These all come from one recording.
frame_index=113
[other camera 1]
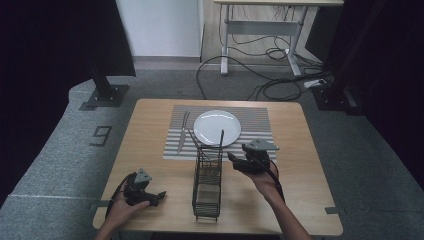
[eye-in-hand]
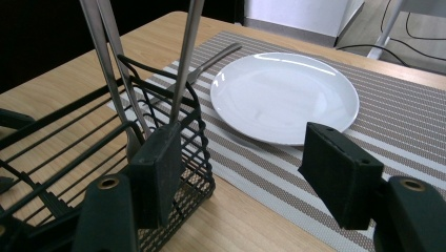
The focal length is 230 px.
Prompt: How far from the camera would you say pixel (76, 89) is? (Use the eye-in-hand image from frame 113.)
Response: about 37.9 centimeters

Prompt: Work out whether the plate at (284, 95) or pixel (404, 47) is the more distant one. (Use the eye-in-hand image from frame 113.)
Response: pixel (404, 47)

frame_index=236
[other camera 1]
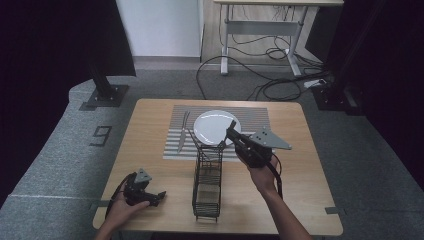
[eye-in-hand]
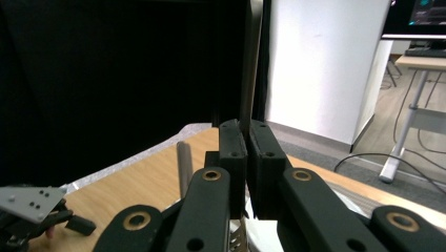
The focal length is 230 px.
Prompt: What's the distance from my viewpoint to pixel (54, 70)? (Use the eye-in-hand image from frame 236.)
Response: about 99.2 centimeters

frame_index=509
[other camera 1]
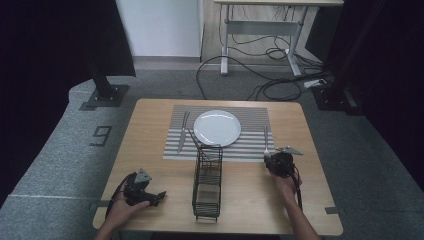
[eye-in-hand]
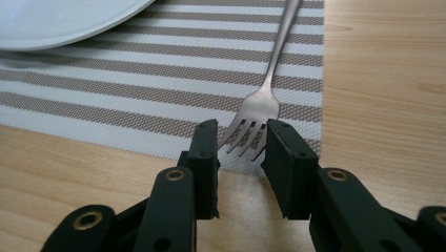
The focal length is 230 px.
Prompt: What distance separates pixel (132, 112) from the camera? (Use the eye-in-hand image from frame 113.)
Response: about 33.1 centimeters

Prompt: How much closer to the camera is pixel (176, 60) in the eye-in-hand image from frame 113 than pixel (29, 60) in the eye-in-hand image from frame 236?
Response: 49.7 centimeters

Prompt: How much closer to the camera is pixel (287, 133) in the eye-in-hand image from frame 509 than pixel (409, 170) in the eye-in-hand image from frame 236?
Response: 143.5 centimeters

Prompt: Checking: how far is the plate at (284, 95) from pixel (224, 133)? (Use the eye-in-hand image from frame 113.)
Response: about 11.2 centimeters

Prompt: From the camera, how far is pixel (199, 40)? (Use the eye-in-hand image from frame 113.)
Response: about 47.7 centimeters

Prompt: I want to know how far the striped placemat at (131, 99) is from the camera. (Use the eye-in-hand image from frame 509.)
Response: about 15.5 centimeters

